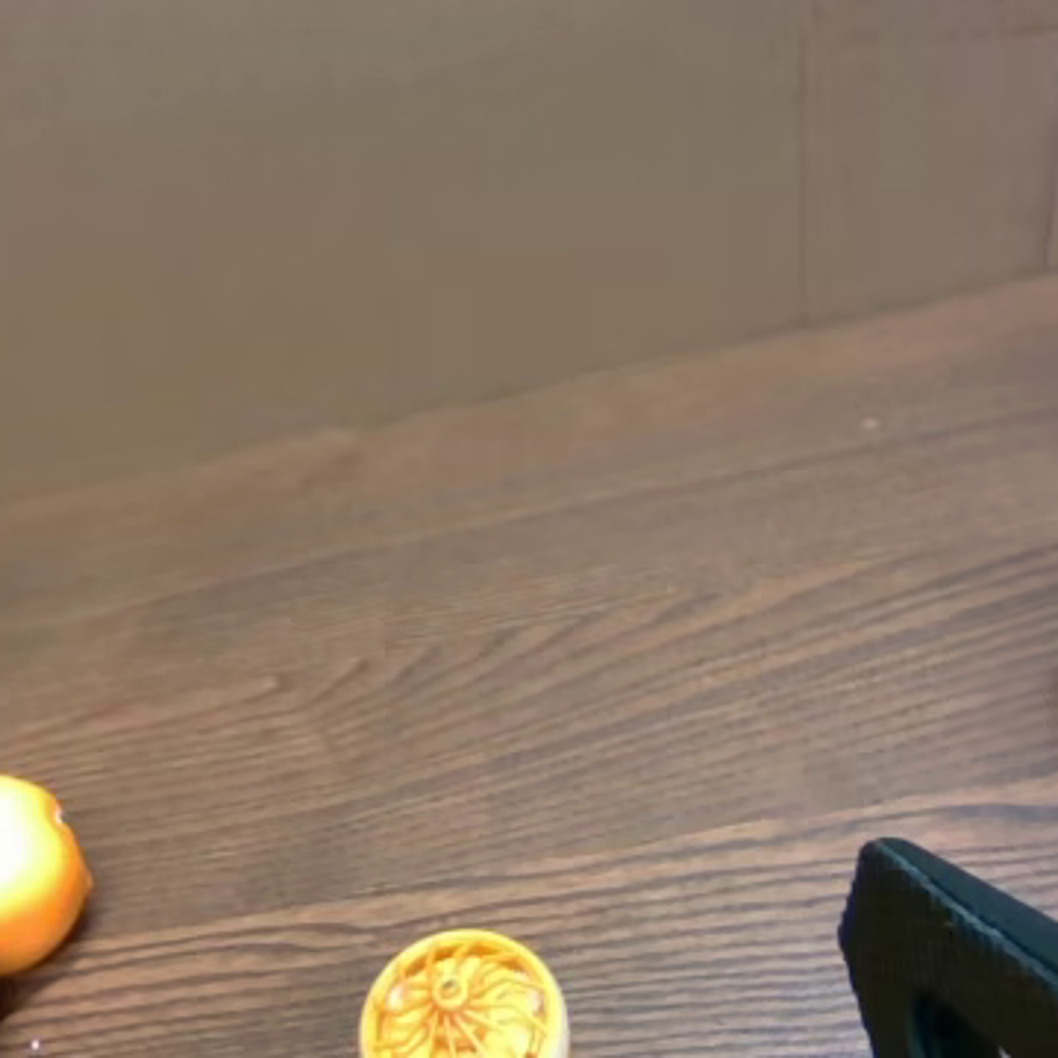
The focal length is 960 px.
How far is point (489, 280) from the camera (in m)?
0.57
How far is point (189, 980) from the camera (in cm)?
28.6
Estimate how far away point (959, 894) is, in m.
0.08
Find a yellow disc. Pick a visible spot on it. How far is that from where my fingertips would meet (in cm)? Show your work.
Where the fingertips would meet: at (380, 870), depth ~ 9.5 cm
Yellow disc: at (465, 994), depth ~ 23.7 cm
Forward = object depth - fingertip depth = 23.7 - 9.5 = 14.2 cm
Right of the fingertips ~ 2.0 cm
Down from the fingertips ~ 8.1 cm
Straight-line distance = sqrt(forward**2 + right**2 + down**2) = sqrt(14.2**2 + 2.0**2 + 8.1**2) = 16.5 cm
